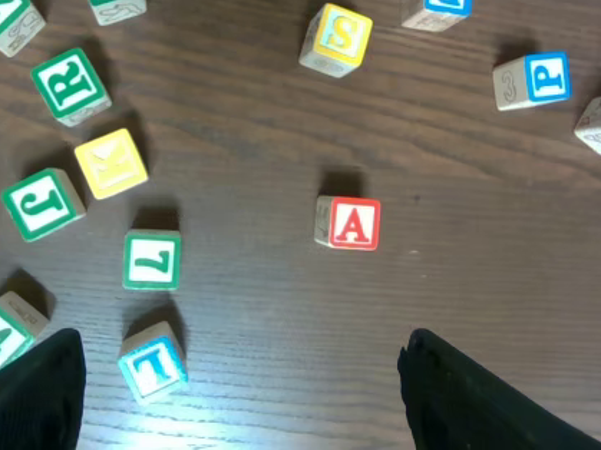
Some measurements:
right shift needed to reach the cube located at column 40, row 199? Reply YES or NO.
NO
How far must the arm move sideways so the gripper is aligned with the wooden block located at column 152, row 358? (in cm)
left: 4.6cm
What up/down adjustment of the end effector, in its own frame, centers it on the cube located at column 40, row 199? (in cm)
down: 3.8cm
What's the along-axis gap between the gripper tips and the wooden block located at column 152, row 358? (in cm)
about 11.5cm
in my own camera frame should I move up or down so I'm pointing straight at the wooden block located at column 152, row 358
down
